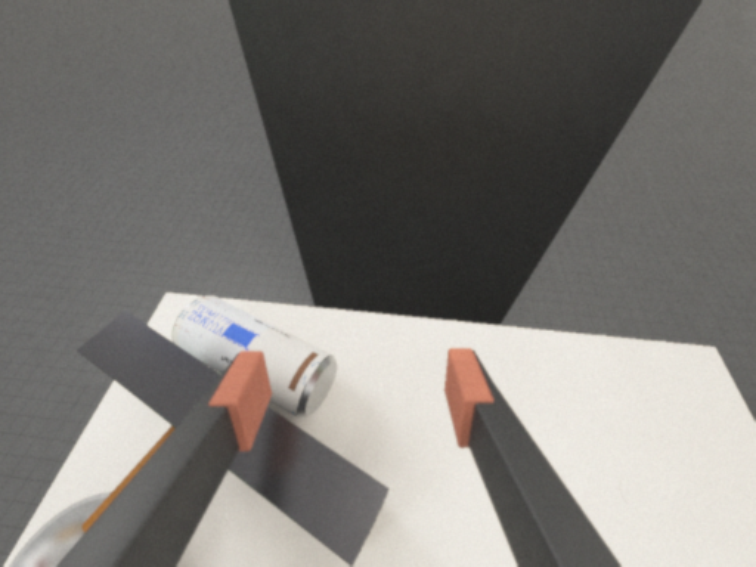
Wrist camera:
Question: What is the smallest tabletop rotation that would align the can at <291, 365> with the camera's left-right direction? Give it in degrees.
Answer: 27

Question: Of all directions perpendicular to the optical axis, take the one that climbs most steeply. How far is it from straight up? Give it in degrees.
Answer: 54

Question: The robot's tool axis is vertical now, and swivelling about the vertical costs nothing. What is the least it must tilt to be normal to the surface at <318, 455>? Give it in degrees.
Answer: 0

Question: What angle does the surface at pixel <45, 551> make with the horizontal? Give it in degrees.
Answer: 55

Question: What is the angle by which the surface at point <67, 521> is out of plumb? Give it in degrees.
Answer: 32

